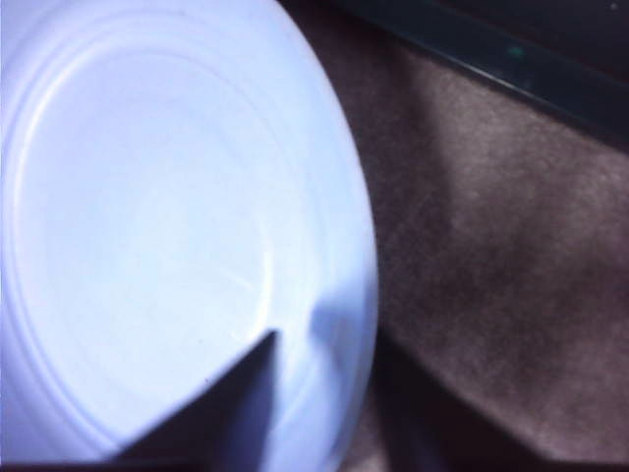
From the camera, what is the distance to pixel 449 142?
0.110 metres

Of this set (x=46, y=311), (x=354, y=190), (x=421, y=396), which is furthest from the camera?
(x=46, y=311)

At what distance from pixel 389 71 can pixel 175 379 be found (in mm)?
104

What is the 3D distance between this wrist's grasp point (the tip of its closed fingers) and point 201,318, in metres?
0.035

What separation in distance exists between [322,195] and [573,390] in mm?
74

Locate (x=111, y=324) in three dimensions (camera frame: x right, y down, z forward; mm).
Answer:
(-66, 28, 139)

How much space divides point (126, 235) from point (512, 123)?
11.1cm

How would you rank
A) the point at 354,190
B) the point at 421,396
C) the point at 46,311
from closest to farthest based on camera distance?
1. the point at 421,396
2. the point at 354,190
3. the point at 46,311

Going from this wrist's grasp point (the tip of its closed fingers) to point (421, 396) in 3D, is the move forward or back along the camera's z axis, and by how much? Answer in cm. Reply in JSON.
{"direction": "back", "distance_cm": 4.1}

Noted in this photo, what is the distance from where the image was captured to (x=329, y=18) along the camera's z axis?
0.121 metres

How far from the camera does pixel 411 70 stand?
0.112 m

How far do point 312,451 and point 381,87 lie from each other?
95 millimetres

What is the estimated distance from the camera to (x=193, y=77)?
0.119m

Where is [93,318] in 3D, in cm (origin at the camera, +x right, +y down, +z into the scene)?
(-7.3, 2.7, 14.3)

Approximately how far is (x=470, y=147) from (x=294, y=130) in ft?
0.141

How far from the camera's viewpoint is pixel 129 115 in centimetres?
12.9

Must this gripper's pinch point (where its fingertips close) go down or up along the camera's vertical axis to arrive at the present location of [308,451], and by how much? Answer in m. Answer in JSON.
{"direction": "down", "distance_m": 0.025}

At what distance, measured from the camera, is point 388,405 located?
0.295 feet

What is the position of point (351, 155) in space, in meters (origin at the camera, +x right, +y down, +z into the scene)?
(0.007, -0.019, 0.108)

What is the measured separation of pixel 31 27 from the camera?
139mm

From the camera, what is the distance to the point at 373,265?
106 millimetres

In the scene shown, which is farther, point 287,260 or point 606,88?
point 287,260

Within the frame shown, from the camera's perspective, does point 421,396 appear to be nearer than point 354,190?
Yes

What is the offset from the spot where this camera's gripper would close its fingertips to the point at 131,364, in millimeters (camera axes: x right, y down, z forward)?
(-59, 10, 13)

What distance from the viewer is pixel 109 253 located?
0.138m

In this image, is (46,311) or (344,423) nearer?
(344,423)

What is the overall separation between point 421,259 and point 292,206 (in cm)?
3.6
